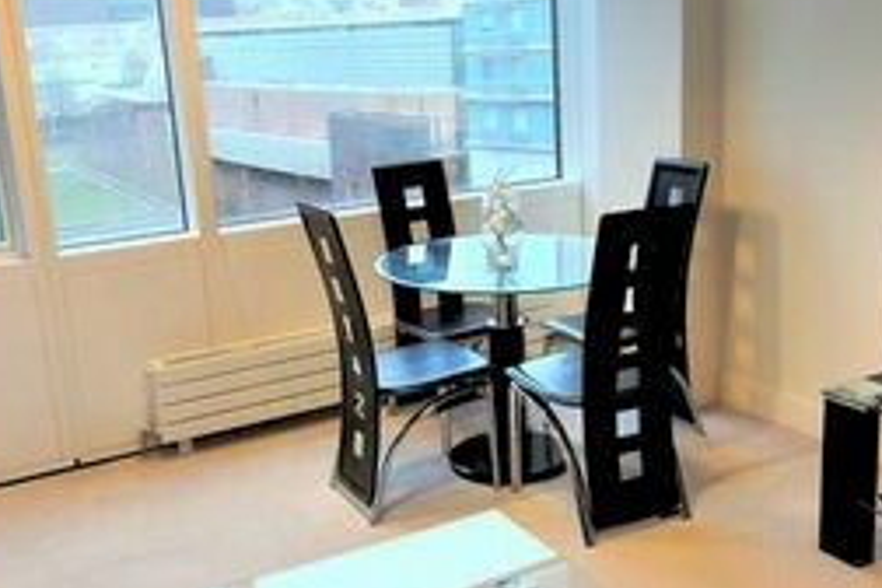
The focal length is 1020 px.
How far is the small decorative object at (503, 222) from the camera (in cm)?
348.2
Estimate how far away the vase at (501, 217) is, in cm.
348.2
